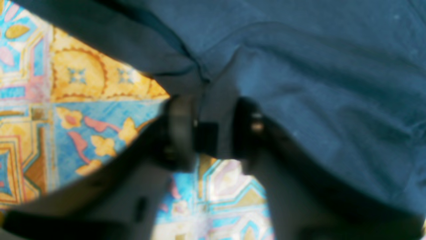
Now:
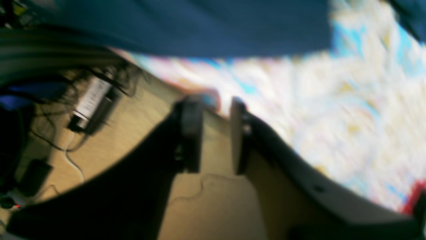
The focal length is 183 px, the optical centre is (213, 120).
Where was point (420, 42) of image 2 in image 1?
out of view
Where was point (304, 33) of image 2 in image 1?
out of view
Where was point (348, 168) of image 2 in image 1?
out of view
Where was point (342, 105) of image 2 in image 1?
out of view
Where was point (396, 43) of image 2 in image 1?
out of view
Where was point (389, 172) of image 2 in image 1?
out of view
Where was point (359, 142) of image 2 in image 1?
out of view
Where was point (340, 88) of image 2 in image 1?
out of view
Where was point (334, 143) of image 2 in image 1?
out of view
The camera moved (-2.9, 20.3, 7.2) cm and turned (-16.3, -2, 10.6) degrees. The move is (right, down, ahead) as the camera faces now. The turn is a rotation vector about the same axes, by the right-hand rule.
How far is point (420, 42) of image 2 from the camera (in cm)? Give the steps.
In image 1: out of view, so can't triangulate
Estimated depth ≈ 14.2 cm
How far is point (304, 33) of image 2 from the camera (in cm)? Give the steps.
In image 1: out of view, so can't triangulate
Estimated depth ≈ 12.3 cm
